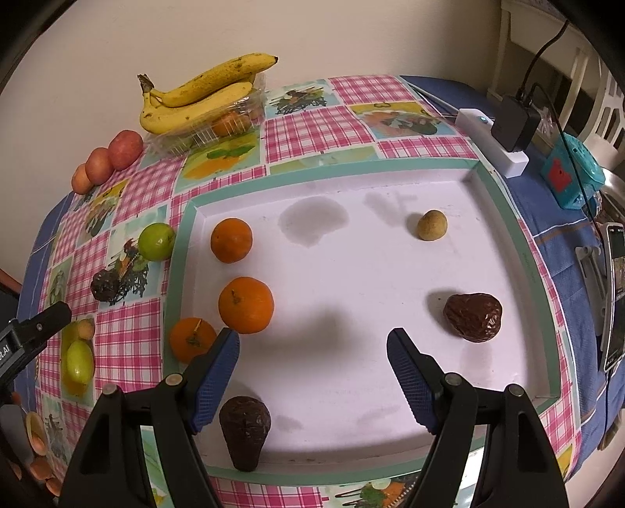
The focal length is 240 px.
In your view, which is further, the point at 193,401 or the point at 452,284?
the point at 452,284

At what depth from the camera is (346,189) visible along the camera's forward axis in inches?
8.21

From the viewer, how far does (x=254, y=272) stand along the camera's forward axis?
0.19 meters

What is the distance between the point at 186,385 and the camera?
0.07 meters

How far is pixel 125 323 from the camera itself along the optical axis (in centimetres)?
19.0

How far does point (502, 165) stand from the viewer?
0.654 feet

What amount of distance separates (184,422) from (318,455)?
118mm

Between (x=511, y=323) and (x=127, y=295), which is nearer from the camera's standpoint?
(x=511, y=323)

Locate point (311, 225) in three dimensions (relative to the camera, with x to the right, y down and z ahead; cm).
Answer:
(0.0, -3.6, 19.9)

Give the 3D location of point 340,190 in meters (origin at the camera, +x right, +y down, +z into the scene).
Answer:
(0.027, -0.071, 0.210)

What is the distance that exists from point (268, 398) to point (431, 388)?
0.12 meters

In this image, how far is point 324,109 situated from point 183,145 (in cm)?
21.0

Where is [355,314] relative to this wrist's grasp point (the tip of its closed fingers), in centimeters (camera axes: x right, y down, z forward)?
(3.0, -0.4, 3.5)

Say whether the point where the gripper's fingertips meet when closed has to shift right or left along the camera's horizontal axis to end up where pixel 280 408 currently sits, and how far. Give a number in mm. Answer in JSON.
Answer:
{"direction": "left", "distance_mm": 22}

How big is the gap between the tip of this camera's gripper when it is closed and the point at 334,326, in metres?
0.04

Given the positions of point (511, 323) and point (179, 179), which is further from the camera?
point (179, 179)

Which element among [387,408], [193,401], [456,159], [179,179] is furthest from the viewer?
[179,179]

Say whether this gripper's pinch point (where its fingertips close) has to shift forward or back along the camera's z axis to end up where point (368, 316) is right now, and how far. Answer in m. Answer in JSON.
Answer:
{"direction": "forward", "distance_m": 0.033}

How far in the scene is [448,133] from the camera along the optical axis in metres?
0.23

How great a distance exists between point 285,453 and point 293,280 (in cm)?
13.0

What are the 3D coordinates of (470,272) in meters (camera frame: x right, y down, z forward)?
(0.129, 0.003, 0.162)

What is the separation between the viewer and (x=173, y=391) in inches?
2.49

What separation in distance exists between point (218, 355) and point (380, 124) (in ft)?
0.95

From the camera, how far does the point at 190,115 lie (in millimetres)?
232

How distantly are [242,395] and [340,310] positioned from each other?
0.10m

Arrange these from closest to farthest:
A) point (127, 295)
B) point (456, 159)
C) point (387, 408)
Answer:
point (387, 408)
point (456, 159)
point (127, 295)

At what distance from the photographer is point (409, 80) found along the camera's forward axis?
1.040ft
